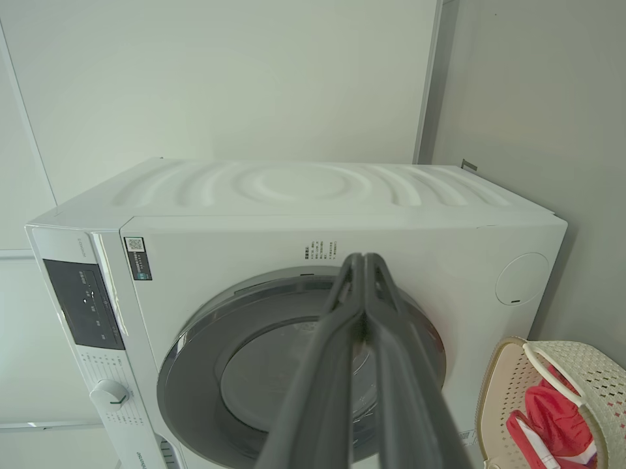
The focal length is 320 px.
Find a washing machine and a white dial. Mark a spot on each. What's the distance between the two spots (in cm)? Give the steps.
Washing machine: pixel (192, 253), depth ≈ 36.5 cm
White dial: pixel (110, 395), depth ≈ 42.9 cm
Gap across the image ≈ 25.0 cm
Depth gap = 42.9 - 36.5 = 6.4 cm
Distance = √(gap across the image² + depth gap²) = √(25.0² + 6.4²) = 25.8 cm
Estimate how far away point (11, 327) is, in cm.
94.8
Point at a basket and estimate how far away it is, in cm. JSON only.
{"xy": [621, 409], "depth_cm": 33.8}
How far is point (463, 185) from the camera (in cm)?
57.5
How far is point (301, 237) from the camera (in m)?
0.38
